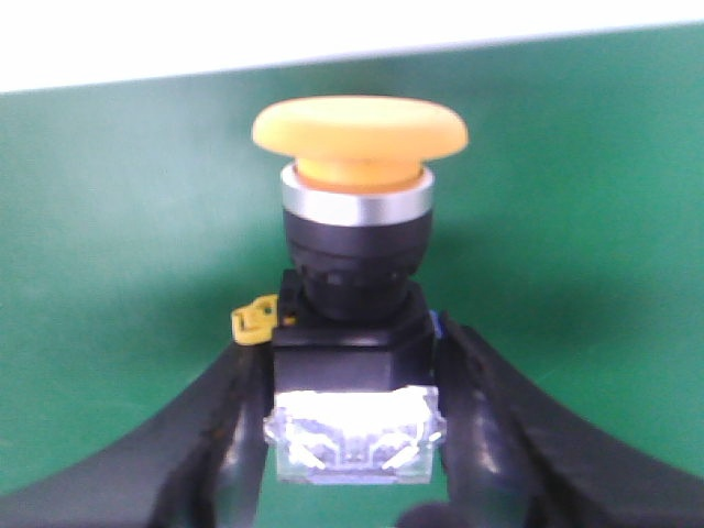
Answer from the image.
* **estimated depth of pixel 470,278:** 16.7cm
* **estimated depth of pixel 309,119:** 10.5cm
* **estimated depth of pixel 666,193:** 16.0cm
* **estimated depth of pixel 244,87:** 15.2cm
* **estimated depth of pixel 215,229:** 16.1cm
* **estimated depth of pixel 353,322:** 11.1cm
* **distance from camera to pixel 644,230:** 16.3cm
